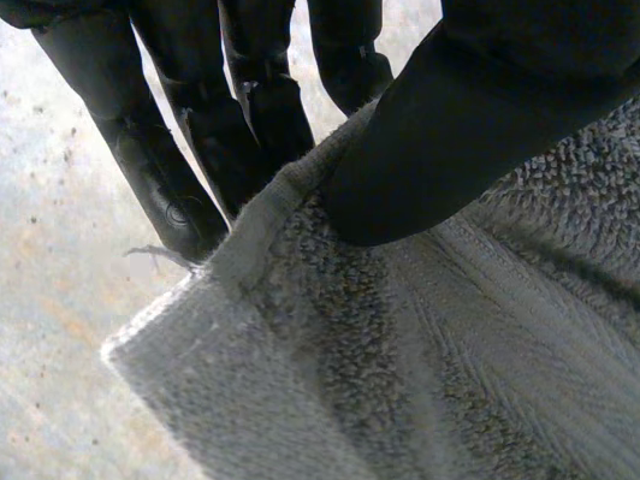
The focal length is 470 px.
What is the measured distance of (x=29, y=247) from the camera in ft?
2.207

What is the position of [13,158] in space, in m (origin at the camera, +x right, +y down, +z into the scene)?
(-0.449, -0.120, 0.697)

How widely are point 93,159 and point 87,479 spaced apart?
17.65 inches

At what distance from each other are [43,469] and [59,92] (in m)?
0.541

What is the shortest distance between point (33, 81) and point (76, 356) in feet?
1.377

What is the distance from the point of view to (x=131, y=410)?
63.5 cm

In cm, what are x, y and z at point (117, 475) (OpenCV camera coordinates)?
(-27.2, 31.7, 61.7)

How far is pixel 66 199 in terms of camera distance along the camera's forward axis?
0.689 metres

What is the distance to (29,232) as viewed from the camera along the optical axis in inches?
26.63

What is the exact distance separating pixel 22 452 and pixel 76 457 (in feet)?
0.236

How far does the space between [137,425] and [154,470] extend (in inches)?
2.56

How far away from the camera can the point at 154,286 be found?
2.201 feet

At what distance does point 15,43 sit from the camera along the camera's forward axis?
732mm

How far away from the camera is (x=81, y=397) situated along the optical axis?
2.085 ft

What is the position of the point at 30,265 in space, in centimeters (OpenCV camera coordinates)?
(-41.1, 3.6, 66.8)

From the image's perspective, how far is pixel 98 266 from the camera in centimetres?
67.2

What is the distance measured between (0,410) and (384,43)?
2.546 ft

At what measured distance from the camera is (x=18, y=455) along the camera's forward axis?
617 millimetres
